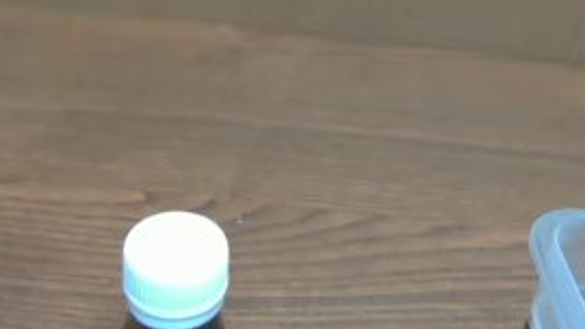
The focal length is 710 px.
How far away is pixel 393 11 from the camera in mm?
605

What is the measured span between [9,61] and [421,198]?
0.315 m

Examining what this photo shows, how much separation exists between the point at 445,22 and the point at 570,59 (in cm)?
12.1

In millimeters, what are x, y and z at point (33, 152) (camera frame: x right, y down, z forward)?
(-153, -7, 425)

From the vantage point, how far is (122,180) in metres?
0.407

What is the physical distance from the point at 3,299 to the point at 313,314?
140mm

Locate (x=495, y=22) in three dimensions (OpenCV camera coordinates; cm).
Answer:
(17.8, -12.5, 60.5)

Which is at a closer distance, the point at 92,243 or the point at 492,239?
the point at 92,243

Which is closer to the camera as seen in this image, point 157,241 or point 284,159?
point 157,241

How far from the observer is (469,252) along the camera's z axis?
38.2 centimetres

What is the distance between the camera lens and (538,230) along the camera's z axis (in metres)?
0.240

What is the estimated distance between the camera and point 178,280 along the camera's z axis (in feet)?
0.585

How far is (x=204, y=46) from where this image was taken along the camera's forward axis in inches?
22.56

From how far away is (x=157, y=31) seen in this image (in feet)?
1.934

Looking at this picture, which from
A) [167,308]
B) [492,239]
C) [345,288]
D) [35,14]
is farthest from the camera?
[35,14]

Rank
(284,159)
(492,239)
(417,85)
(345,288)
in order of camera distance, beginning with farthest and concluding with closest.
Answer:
(417,85)
(284,159)
(492,239)
(345,288)

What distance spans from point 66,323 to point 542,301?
0.664ft

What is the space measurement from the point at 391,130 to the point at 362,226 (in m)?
0.112

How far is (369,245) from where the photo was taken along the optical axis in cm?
37.9

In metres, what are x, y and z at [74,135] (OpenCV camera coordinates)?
(-0.135, -0.018, 0.443)

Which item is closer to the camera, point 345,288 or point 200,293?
point 200,293

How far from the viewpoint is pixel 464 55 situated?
60.5 cm

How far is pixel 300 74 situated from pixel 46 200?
0.754 feet
